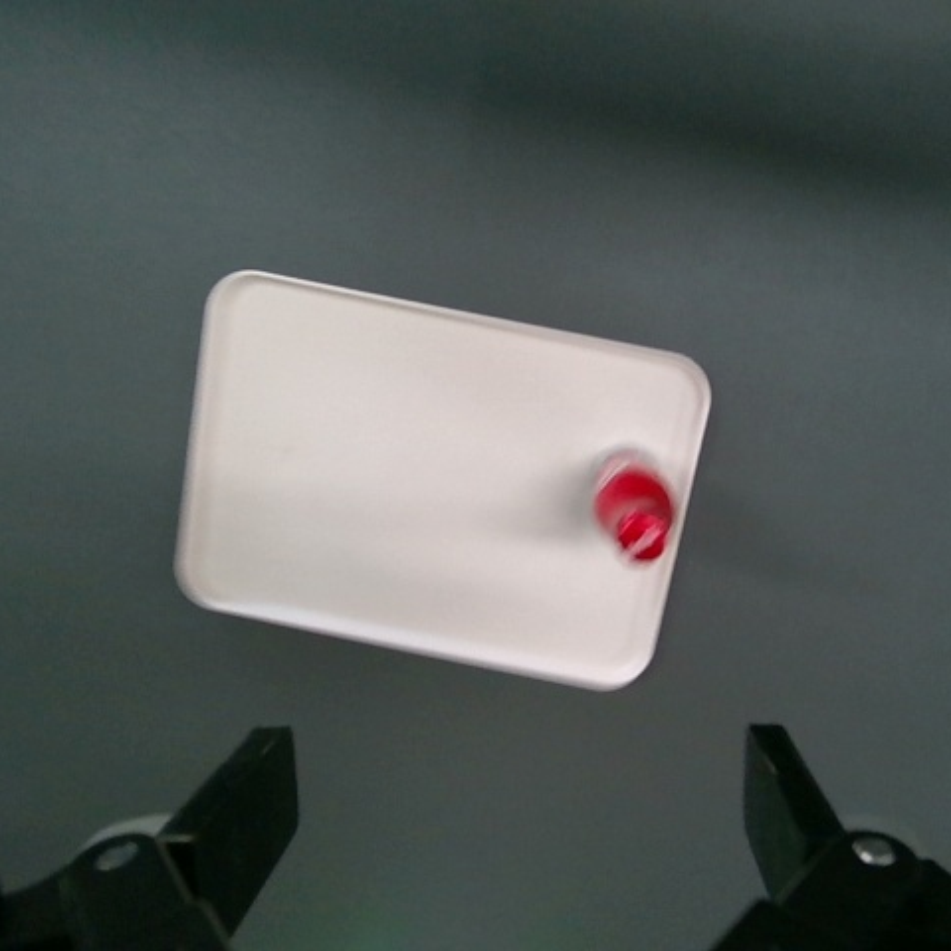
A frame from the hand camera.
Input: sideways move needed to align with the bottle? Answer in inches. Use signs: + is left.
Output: -2.1
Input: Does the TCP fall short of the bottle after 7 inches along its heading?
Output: yes
